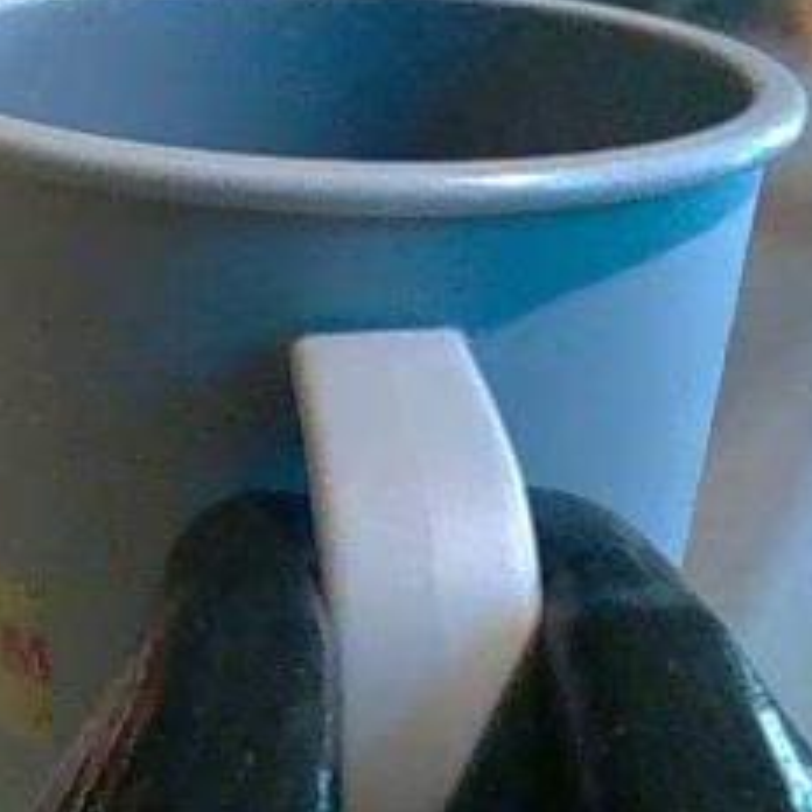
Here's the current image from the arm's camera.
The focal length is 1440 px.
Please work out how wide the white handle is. 11 mm.
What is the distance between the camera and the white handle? 78 mm.
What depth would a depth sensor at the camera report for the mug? 92 mm.
